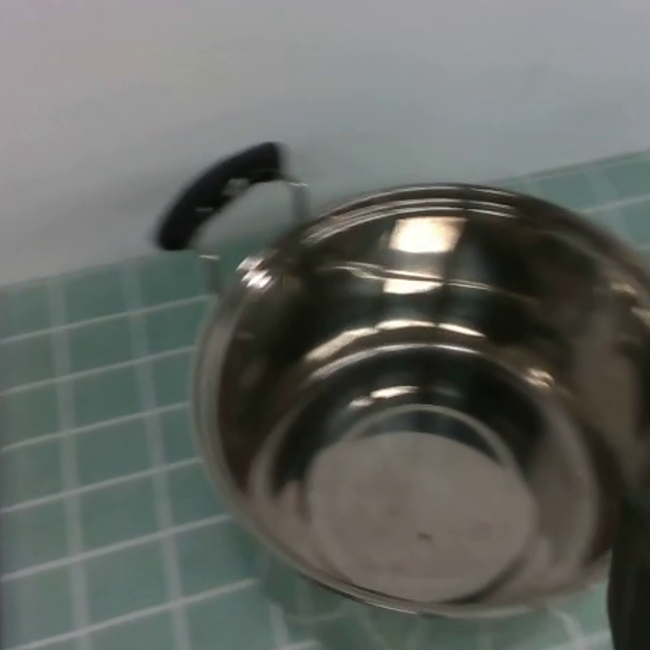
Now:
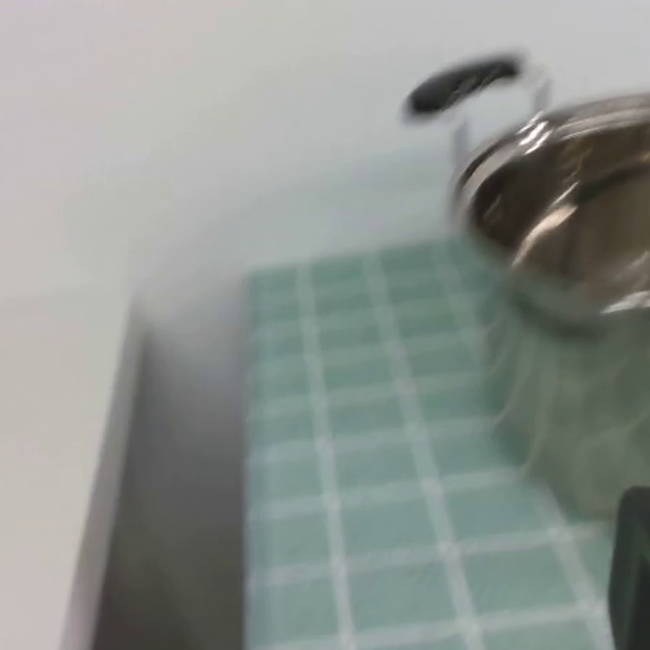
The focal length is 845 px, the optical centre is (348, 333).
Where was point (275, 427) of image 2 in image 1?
[26, 527]
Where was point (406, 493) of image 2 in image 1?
[154, 613]
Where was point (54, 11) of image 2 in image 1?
out of view
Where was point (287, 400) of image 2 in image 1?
[38, 488]
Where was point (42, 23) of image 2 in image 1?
out of view
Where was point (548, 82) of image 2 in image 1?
[305, 116]
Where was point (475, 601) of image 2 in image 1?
out of view
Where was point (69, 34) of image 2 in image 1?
out of view
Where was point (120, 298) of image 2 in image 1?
out of view
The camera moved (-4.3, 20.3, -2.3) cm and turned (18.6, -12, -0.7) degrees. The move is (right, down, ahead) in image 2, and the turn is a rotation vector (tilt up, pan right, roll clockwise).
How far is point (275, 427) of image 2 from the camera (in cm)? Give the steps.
In image 1: (26, 527)
Lens distortion: small
With the camera's turn undone = (26, 527) rotated by (-18.6, 12, 0.7) degrees = (184, 826)
Shift in y = 826 − 427 = 399 px
Pixels from centre = 826 − 333 = 493 px
Depth = (focal length × move down − pixels from centre × move ahead) ÷ shift = (845 × 20.3 − 493 × (-2.3)) ÷ 399 = (17153.5 − (-1133.9)) ÷ 399 = 18287.4 ÷ 399 = 45.8 cm
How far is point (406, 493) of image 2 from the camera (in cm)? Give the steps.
In image 1: (154, 613)
Lens distortion: small
With the camera's turn undone = (154, 613) rotated by (-18.6, 12, 0.7) degrees = (312, 952)
Shift in y = 952 − 493 = 459 px
Pixels from centre = 952 − 333 = 619 px
Depth = (focal length × move down − pixels from centre × move ahead) ÷ shift = (845 × 20.3 − 619 × (-2.3)) ÷ 459 = (17153.5 − (-1423.7)) ÷ 459 = 18577.2 ÷ 459 = 40.5 cm
